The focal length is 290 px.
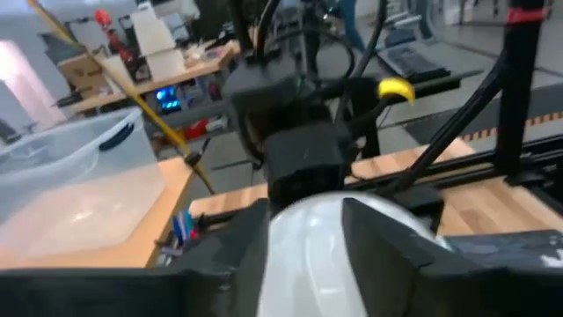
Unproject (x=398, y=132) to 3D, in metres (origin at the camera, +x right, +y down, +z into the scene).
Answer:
(1.008, -0.253, 2.491)

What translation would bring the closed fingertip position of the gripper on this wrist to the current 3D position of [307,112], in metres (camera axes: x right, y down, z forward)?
(0.009, -0.059, 0.125)

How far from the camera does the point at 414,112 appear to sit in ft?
9.002

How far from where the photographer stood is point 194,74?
2137 millimetres

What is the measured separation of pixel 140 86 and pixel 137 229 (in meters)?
1.704

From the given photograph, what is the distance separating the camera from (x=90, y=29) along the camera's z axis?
3706 mm

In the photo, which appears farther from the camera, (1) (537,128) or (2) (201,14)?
(2) (201,14)

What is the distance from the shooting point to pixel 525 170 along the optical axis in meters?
0.586

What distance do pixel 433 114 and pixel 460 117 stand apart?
2.320 metres

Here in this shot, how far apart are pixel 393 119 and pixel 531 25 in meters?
2.383

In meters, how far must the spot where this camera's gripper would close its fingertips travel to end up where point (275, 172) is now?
0.089

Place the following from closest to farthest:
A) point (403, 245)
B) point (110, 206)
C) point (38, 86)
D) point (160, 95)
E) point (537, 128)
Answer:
1. point (403, 245)
2. point (110, 206)
3. point (537, 128)
4. point (160, 95)
5. point (38, 86)

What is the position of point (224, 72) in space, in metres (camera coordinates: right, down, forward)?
(-0.528, -0.792, 2.542)

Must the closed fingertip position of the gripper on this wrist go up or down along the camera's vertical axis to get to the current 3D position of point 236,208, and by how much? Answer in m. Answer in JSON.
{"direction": "down", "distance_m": 0.102}

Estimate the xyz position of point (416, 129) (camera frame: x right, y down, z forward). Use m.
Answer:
(1.146, -0.280, 2.453)

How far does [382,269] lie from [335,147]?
0.138m

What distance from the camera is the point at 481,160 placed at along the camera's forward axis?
24.93 inches

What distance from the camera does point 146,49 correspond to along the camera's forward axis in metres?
2.081

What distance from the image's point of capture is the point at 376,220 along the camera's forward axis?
83 millimetres

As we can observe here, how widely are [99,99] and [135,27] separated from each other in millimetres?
611

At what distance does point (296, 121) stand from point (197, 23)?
440.7 cm

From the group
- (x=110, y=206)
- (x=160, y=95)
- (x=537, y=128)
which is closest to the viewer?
(x=110, y=206)

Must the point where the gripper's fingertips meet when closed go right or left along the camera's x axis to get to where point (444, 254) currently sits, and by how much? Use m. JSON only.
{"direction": "right", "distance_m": 0.026}

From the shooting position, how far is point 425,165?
1.936 ft

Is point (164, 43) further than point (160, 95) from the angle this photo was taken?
No

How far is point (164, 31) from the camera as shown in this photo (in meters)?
2.071

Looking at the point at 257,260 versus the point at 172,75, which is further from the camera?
the point at 172,75
